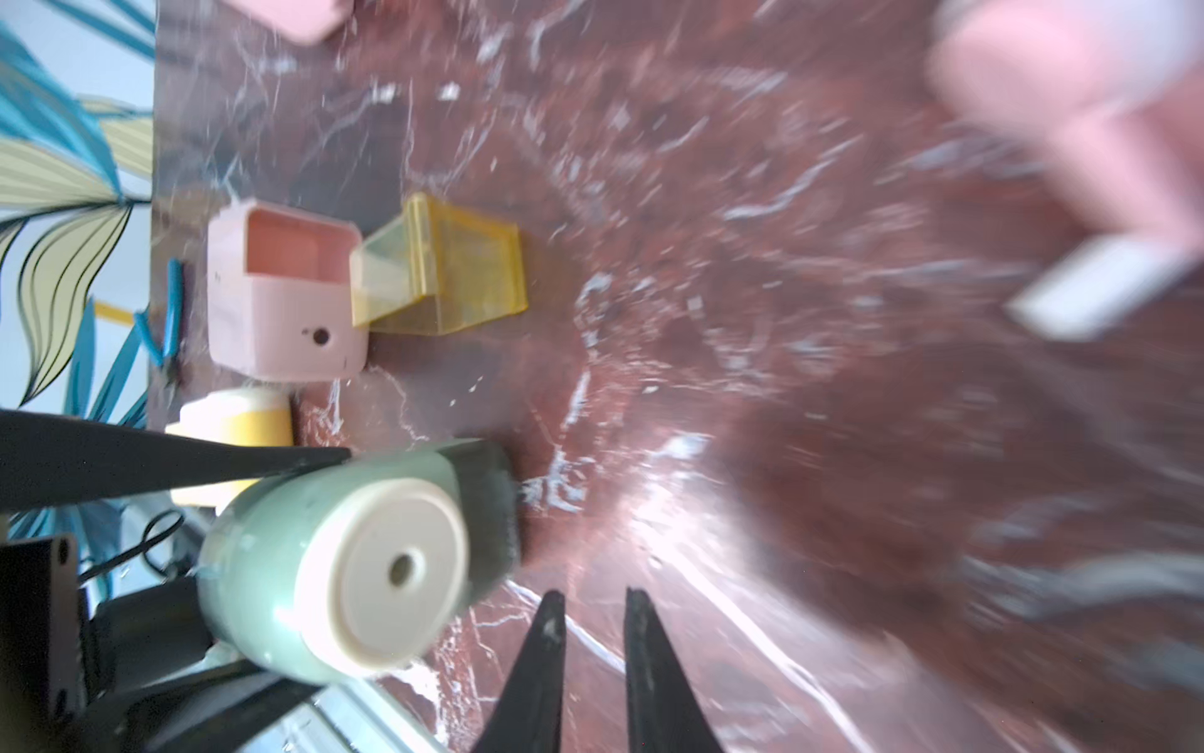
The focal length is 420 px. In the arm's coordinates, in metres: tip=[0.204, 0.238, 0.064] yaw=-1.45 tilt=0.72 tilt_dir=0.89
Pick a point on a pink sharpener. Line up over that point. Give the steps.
Pink sharpener: at (282, 331)
Going straight down, the gripper lands at: (681, 536)
Error right in the picture: about -0.177 m
Error up in the picture: about 0.070 m
Picture right, in the arm's axes = (cos(yaw), sin(yaw)) = (cos(-1.45), sin(-1.45)) = (0.121, -0.993)
Picture up, in the arm's axes = (-sin(yaw), cos(yaw)) = (0.993, 0.121)
Move = error right * picture right + error up * picture up = -0.177 * (0.121, -0.993) + 0.070 * (0.993, 0.121) = (0.048, 0.184) m
New position = tip + move = (0.204, 0.238) + (0.048, 0.184) = (0.252, 0.422) m
Distance to move = sqrt(0.048^2 + 0.184^2) = 0.190 m
Lined up before the move (within 0.02 m)? 0.190 >= 0.02, so no
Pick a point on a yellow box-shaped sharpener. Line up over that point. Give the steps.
Yellow box-shaped sharpener: at (436, 270)
Going straight down, the gripper lands at: (681, 536)
Error right in the picture: about -0.068 m
Error up in the picture: about 0.083 m
Picture right, in the arm's axes = (cos(yaw), sin(yaw)) = (cos(-1.45), sin(-1.45)) = (0.121, -0.993)
Picture up, in the arm's axes = (-sin(yaw), cos(yaw)) = (0.993, 0.121)
Move = error right * picture right + error up * picture up = -0.068 * (0.121, -0.993) + 0.083 * (0.993, 0.121) = (0.074, 0.078) m
New position = tip + move = (0.204, 0.238) + (0.074, 0.078) = (0.278, 0.316) m
Distance to move = sqrt(0.074^2 + 0.078^2) = 0.108 m
Lined up before the move (within 0.02 m)? 0.108 >= 0.02, so no
